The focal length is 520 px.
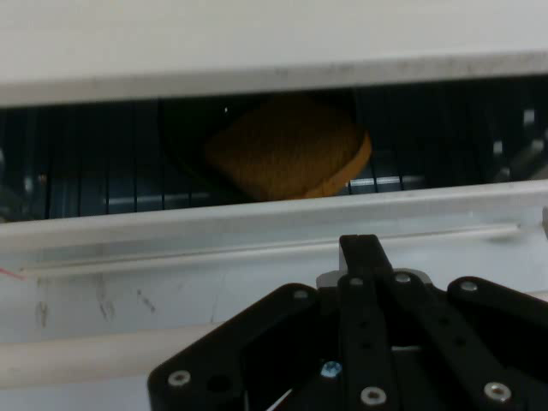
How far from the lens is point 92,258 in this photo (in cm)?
48.4

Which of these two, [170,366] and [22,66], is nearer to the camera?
[170,366]

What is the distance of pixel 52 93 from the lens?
0.19 metres

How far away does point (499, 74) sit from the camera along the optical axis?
0.686 feet

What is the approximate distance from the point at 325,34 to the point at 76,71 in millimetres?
94

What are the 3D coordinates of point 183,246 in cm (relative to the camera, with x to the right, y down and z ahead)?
(-8.4, 3.8, 48.0)

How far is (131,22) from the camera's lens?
20.2 centimetres

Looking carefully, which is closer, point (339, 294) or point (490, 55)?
point (339, 294)

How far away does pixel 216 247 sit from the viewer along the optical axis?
479 millimetres

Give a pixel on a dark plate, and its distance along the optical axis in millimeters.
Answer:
(184,140), 408 millimeters

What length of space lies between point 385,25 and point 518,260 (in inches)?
13.58

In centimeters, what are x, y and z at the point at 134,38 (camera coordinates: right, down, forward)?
(-5.3, -6.4, 19.9)

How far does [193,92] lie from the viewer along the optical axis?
0.20 m

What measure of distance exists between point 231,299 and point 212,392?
0.37 metres

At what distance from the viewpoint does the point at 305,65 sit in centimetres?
19.7

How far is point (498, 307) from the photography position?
0.13 meters

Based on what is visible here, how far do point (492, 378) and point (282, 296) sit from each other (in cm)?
5.8

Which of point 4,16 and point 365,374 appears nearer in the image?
point 365,374
